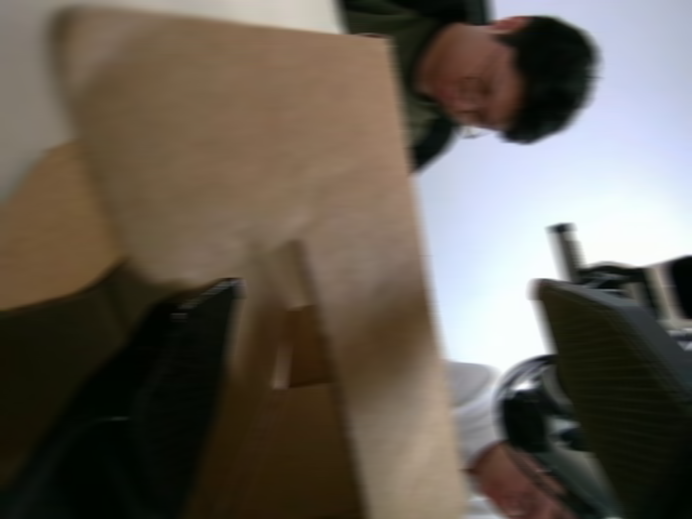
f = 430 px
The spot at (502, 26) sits 81.6 centimetres from the camera.
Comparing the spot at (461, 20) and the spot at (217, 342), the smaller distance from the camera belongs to the spot at (217, 342).
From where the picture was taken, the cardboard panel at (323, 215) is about 8.8 centimetres away.
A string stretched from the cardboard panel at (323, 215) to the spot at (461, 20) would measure 100.2 centimetres.
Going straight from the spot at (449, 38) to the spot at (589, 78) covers 28.0 centimetres.
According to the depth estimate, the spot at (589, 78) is 77.5 centimetres from the camera.
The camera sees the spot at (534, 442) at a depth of 40.2 centimetres.
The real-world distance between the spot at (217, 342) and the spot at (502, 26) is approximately 93.0 centimetres.
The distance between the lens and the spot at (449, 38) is 86.2 centimetres.
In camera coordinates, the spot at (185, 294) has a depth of 7.5 centimetres.
